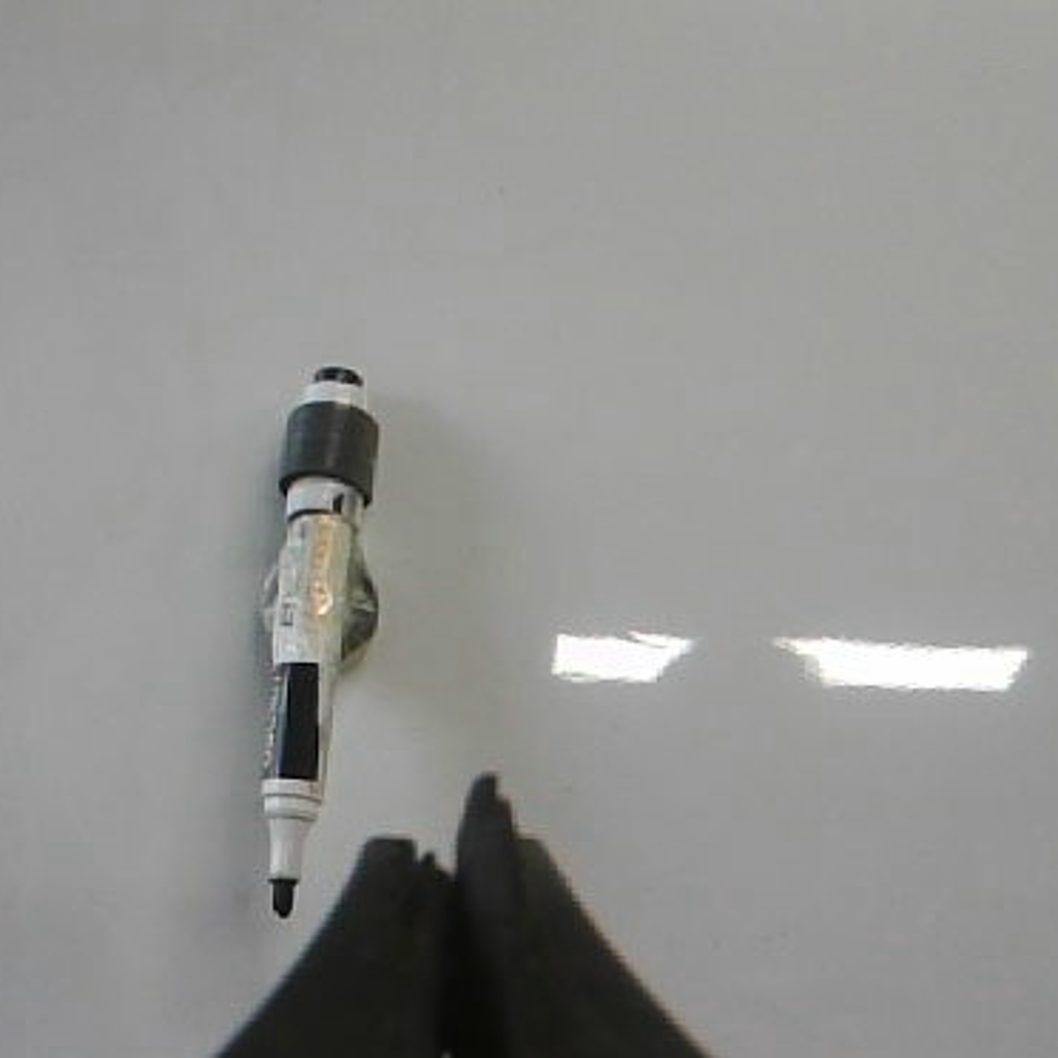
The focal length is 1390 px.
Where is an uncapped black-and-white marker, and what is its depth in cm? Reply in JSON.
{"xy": [308, 638], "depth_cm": 34.1}
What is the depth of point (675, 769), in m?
0.36
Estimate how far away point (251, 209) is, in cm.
37.9
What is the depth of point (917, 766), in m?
0.36
